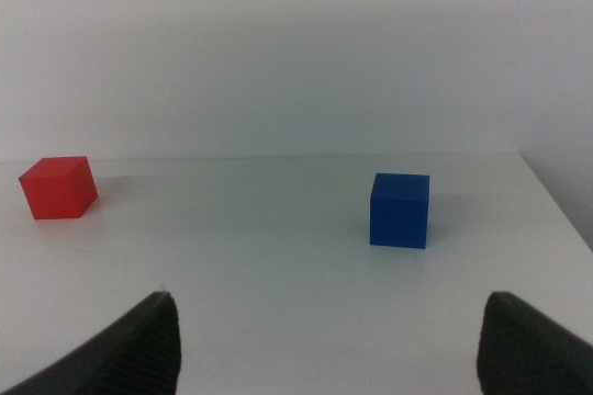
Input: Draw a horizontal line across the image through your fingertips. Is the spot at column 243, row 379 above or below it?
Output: In the image, the spot at column 243, row 379 is below the fingertips.
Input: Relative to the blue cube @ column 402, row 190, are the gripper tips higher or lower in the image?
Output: The gripper tips are lower in the image.
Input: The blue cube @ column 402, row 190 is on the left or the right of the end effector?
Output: My answer: right.
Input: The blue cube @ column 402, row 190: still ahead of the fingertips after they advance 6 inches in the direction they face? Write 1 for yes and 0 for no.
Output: 1
